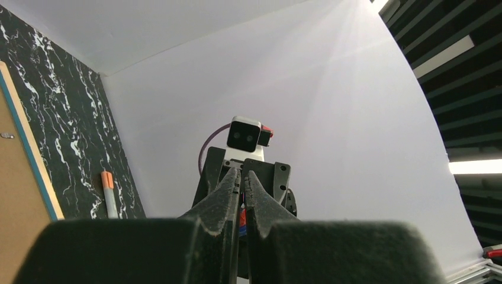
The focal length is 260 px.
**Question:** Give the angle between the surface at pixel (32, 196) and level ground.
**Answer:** 2 degrees

